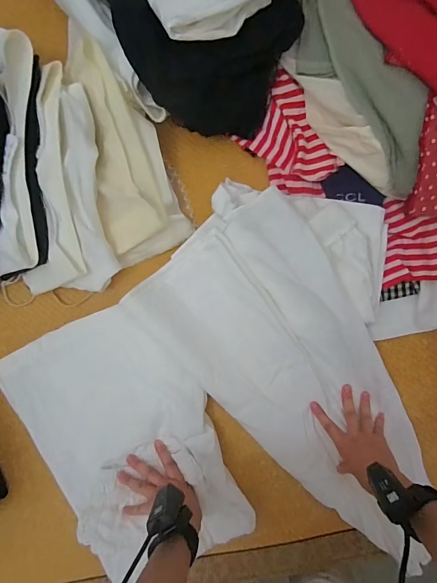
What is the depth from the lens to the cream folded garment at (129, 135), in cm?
50.2
